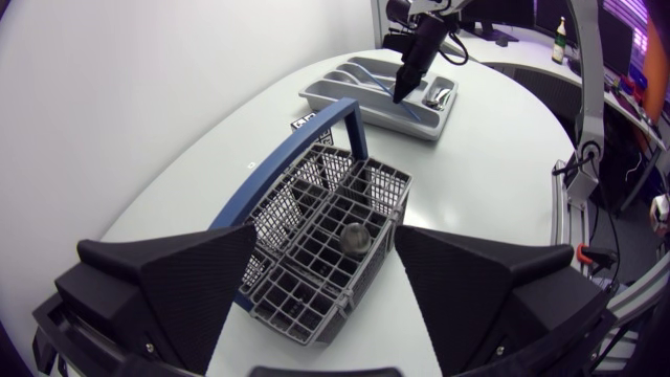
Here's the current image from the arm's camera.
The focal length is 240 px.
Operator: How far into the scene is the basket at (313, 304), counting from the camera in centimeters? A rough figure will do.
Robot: about 20 centimeters
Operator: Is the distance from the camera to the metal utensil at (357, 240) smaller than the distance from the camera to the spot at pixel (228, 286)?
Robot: nope
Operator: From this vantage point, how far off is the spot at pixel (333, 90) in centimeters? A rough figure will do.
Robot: about 62 centimeters
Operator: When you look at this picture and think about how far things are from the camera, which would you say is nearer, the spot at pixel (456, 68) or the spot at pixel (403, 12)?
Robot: the spot at pixel (403, 12)
